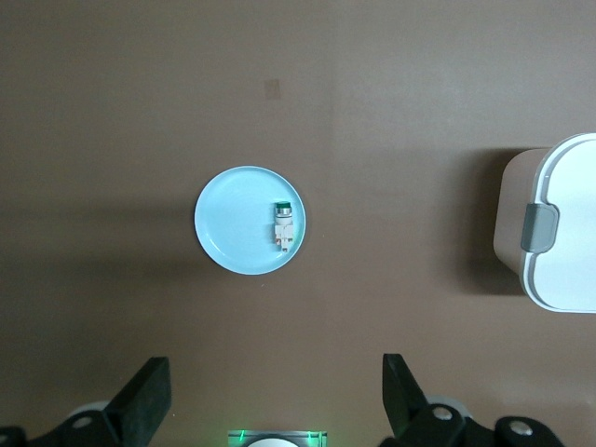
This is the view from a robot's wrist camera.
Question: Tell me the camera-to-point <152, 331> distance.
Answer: 26.1 in

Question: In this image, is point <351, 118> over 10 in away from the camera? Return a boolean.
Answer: true

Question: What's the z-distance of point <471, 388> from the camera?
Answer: 27.0 in

